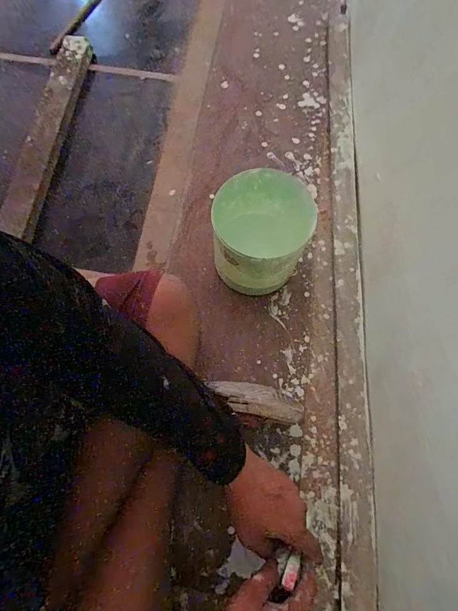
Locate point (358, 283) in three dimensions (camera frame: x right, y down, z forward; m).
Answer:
(0.237, -0.039, 0.653)

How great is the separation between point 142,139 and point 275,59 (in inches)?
16.15

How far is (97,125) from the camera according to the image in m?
0.765

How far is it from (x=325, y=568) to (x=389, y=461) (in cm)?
19.5

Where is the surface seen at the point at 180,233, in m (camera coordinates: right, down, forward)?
(-0.098, -0.142, 0.696)

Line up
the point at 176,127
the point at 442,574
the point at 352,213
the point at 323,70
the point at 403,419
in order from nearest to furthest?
1. the point at 442,574
2. the point at 403,419
3. the point at 352,213
4. the point at 176,127
5. the point at 323,70

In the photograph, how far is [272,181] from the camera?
0.580m

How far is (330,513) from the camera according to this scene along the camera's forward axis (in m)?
0.528

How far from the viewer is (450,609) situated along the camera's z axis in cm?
46.7

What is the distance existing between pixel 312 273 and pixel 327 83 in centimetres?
51.1

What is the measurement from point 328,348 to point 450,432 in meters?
0.218

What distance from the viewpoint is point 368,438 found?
564 millimetres

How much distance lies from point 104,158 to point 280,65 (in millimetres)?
499

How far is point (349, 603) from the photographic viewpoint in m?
0.493

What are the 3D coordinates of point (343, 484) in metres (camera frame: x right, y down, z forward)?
(0.175, 0.275, 0.537)

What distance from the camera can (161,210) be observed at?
2.343 ft

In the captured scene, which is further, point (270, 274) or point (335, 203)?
point (335, 203)

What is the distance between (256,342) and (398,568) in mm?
393

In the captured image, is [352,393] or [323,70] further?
[323,70]

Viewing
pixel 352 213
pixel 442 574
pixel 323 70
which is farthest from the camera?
pixel 323 70

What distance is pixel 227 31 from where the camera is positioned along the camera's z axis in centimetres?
93.2

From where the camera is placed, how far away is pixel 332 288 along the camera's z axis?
654mm

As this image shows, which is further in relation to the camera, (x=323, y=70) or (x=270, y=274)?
(x=323, y=70)
